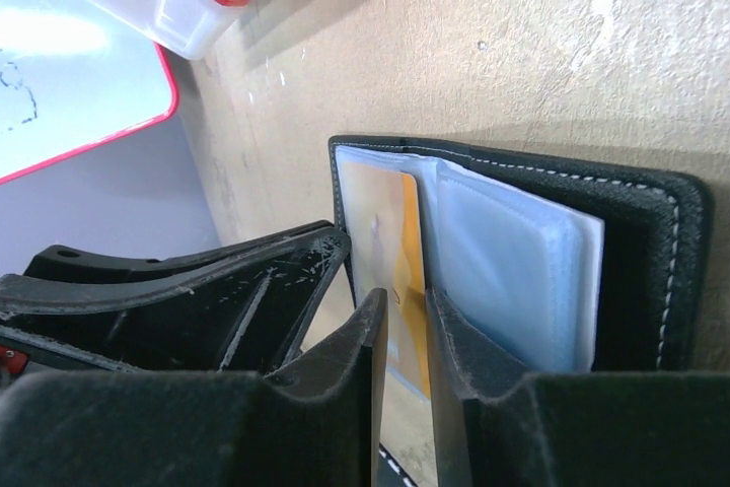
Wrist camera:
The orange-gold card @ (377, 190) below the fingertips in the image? no
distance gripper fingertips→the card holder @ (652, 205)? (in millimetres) about 88 millimeters
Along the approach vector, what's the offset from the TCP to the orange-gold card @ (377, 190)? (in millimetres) about 31 millimeters
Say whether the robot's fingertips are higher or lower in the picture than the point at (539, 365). higher
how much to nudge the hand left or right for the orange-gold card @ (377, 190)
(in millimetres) 10 millimeters left
